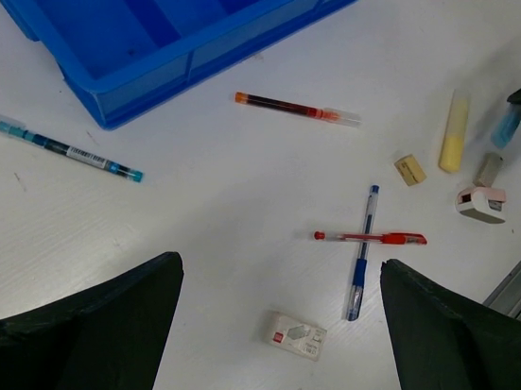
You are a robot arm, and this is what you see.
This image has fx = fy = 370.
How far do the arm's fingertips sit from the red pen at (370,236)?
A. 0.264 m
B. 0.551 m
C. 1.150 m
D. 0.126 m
A. 0.264 m

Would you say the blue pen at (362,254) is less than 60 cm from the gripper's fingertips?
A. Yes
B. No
A. Yes

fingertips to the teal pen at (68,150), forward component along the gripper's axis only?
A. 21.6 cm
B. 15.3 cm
B. 15.3 cm

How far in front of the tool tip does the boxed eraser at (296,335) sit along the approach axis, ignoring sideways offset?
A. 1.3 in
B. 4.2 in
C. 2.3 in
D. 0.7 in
C. 2.3 in

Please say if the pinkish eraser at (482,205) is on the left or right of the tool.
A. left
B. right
B. right

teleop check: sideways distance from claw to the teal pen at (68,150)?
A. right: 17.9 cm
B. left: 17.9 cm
B. left: 17.9 cm

